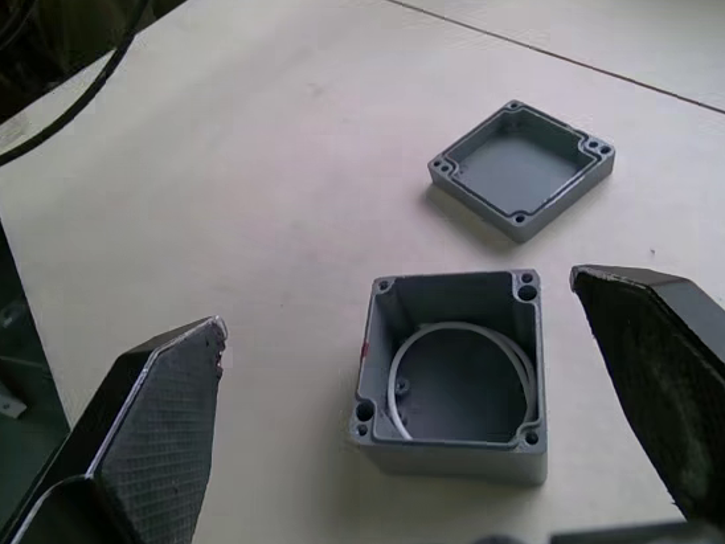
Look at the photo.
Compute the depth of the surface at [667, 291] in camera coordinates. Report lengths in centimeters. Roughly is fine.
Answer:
8 cm.
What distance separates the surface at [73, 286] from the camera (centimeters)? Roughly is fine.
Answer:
36 cm.
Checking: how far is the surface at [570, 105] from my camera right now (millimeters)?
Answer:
324 mm.
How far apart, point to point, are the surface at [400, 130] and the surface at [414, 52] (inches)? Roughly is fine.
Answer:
4 in.
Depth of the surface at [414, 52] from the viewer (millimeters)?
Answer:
414 mm.
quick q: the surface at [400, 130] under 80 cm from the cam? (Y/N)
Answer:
Y.
